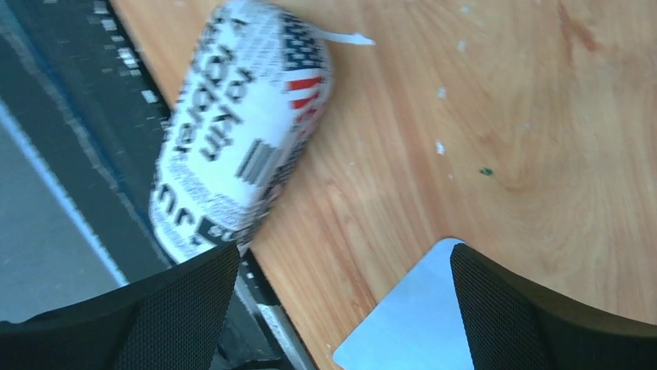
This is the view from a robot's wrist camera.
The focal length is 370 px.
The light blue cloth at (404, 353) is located 13.0 cm from the end effector's fingertips.
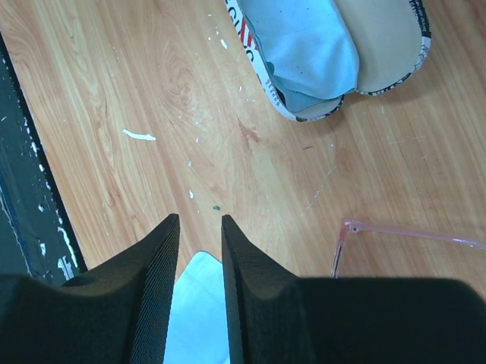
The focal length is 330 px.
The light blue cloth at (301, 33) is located 15.0 cm from the end effector's fingertips.
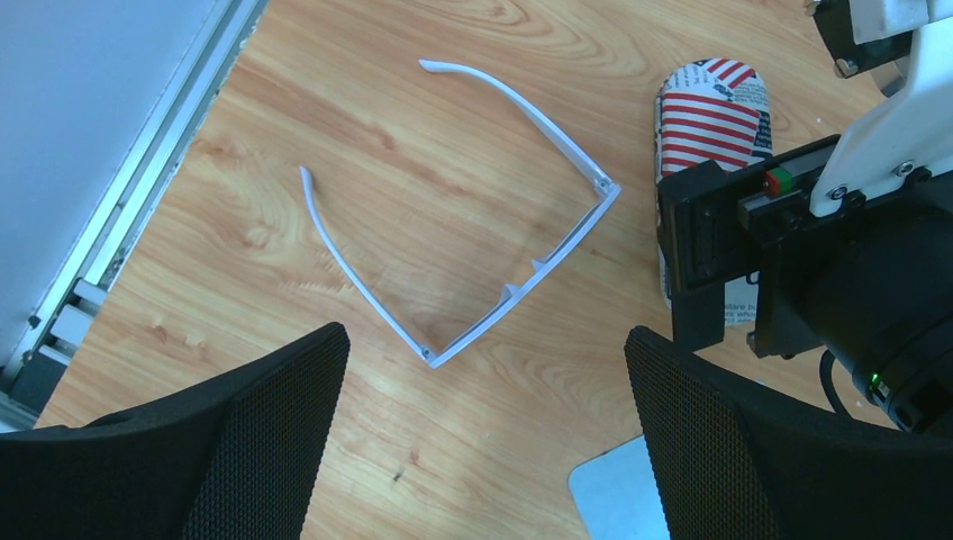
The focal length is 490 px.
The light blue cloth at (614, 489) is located 20.1 cm from the end effector's fingertips.
